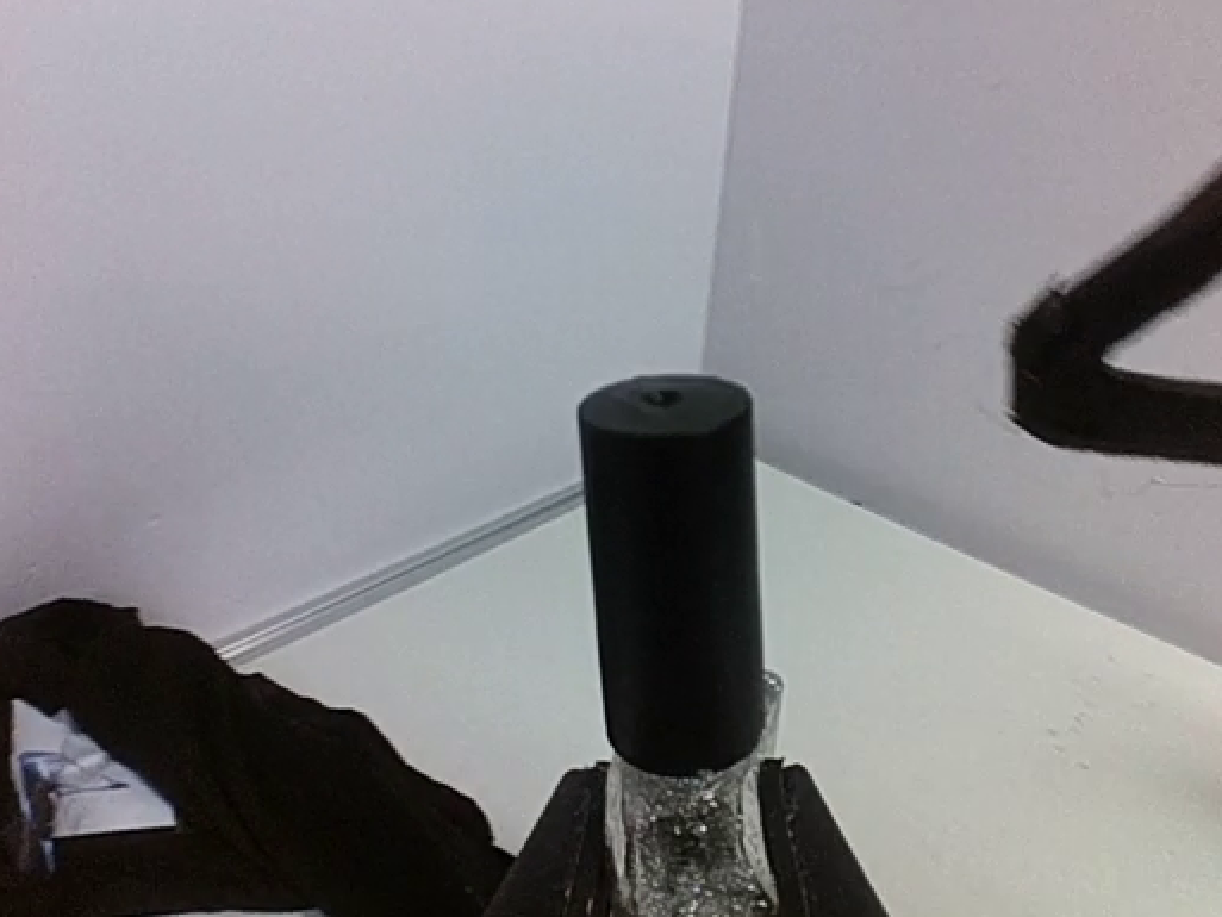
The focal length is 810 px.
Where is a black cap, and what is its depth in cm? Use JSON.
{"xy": [668, 444], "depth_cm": 6.3}
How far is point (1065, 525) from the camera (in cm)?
62.2
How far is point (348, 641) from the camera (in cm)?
47.9
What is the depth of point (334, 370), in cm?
50.3
